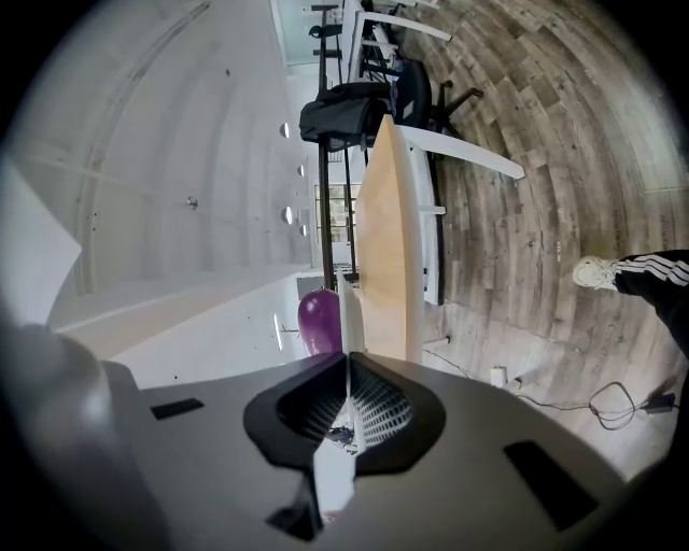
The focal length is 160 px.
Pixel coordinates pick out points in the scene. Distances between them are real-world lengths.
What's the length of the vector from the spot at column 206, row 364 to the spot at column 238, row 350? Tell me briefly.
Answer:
Around 4.1 ft.
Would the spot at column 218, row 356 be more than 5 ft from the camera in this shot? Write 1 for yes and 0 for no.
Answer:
1
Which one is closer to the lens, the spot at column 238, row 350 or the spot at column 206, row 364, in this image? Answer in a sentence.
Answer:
The spot at column 206, row 364 is nearer the lens.
